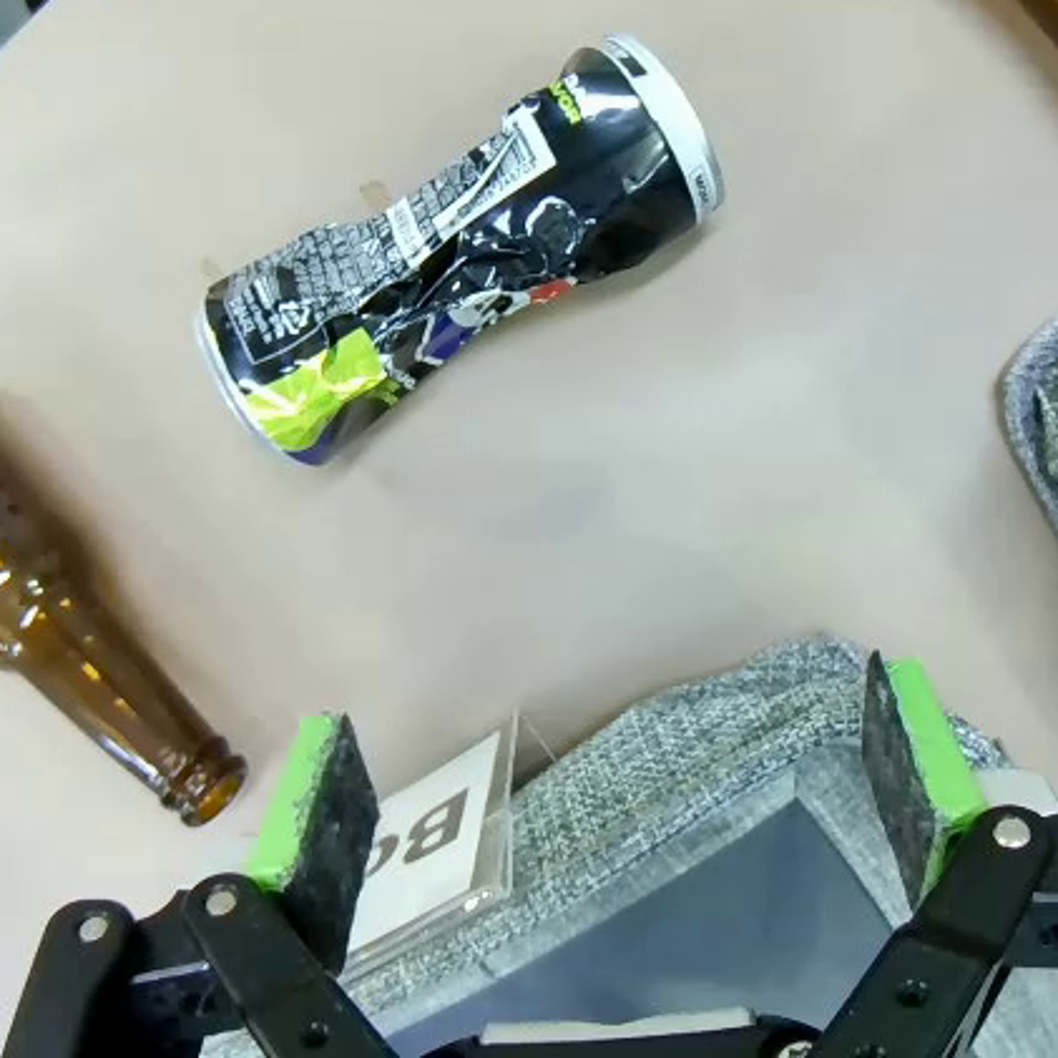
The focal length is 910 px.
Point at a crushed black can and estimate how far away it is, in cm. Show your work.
Pixel: (599, 167)
Edge pixels: (229, 401), (690, 104)
Size in pixels = sqrt((690 - 229)^2 + (401 - 104)^2) = 548 px
True size: about 13.0 cm
Distance = focal length * true size / size in pixels = 910 * 13.0 / 548 = 21.6 cm
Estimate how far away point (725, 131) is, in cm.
25.1
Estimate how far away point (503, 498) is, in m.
0.25
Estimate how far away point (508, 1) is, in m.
0.27
